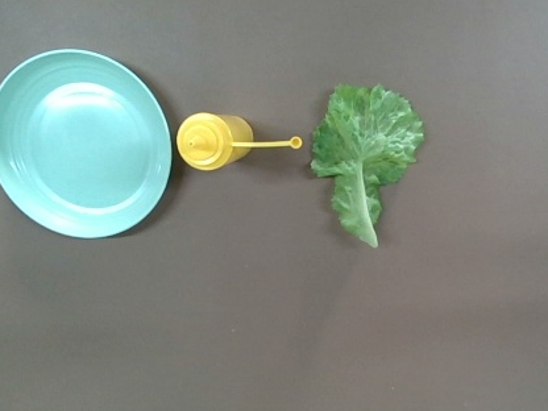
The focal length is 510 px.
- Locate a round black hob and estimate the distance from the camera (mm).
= no round black hob visible
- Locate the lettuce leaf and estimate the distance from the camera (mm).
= x=366, y=142, 547 millimetres
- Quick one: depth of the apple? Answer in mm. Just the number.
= apple not visible
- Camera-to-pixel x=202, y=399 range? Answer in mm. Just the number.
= 635
